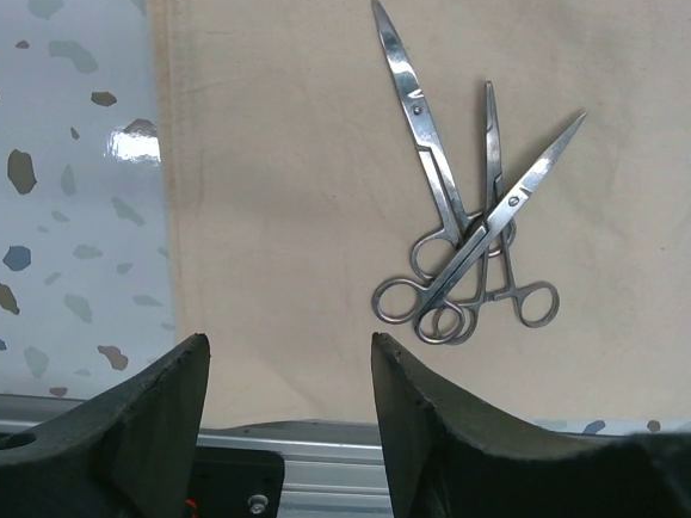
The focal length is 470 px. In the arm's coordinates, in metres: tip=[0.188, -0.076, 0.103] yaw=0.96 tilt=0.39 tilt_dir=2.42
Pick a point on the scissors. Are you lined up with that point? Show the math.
Scissors: pixel (472, 234)
Going straight down, the gripper lands at: (289, 230)
Offset right in the image ~ 0.091 m
Offset up in the image ~ -0.002 m
Image right, in the arm's axes = (cos(yaw), sin(yaw)) = (cos(0.96), sin(0.96)) = (0.574, 0.819)
Image up, in the arm's axes = (-sin(yaw), cos(yaw)) = (-0.819, 0.574)
Move = offset right * image right + offset up * image up = 0.091 * (0.574, 0.819) + (-0.002) * (-0.819, 0.574) = (0.054, 0.073) m
Target = tip + move = (0.188, -0.076) + (0.054, 0.073) = (0.242, -0.003) m
Distance to move = sqrt(0.054**2 + 0.073**2) = 0.091 m
Lined up (within 0.02 m)? 0.091 >= 0.02, so no
